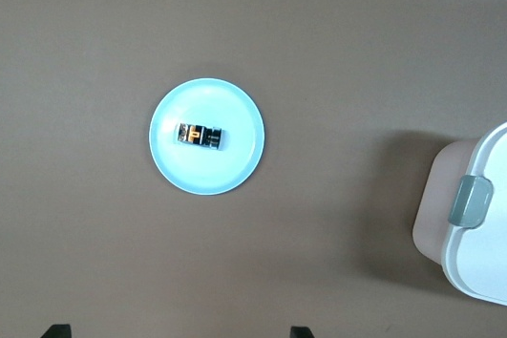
Query: Is the blue plate small enough across to fit a 3 inches opening? Answer yes or no.
Result: no
Query: What distance separates the blue plate from the camera? Tell me briefly.
Result: 23.4 inches, roughly.
